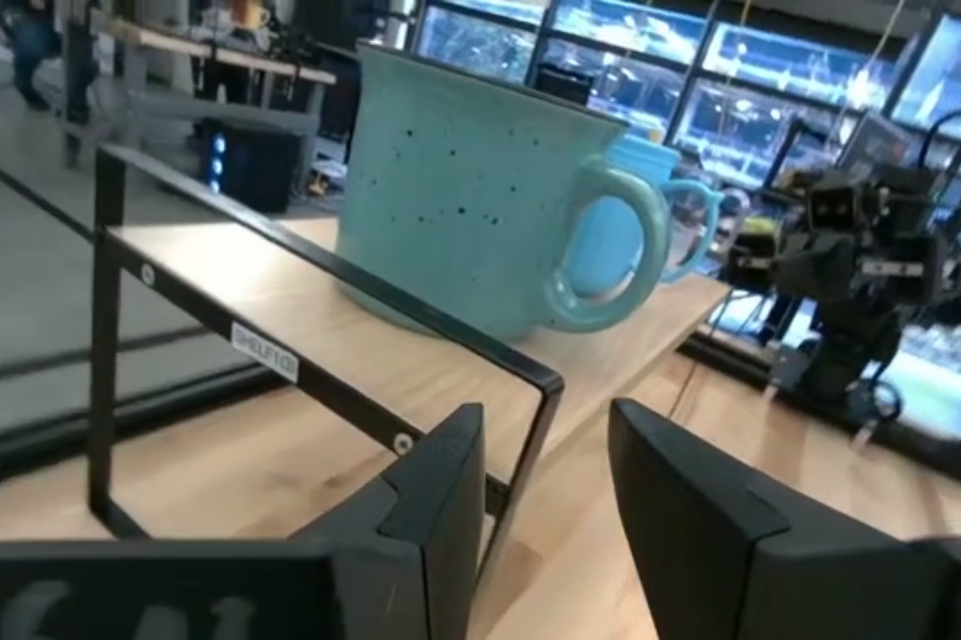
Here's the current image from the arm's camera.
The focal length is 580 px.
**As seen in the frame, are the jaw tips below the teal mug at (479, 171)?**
yes

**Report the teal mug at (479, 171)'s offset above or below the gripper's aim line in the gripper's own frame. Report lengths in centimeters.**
up: 3.8

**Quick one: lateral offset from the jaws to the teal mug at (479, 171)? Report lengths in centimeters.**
left: 1.5

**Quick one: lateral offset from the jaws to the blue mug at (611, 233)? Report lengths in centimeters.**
right: 4.5

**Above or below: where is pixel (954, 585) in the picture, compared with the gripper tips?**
below

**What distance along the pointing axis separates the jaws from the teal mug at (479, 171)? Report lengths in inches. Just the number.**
4.2

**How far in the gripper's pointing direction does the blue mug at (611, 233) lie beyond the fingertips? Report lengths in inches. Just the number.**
6.7

